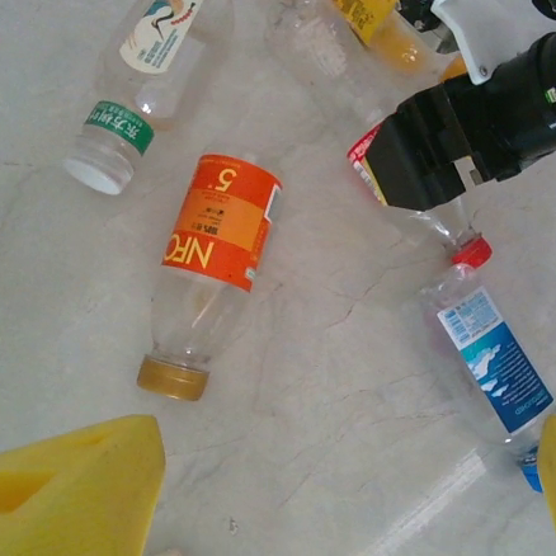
my fingertips and the bottle located at (160, 55), less than 59 centimetres apart? Yes or no? Answer: Yes.
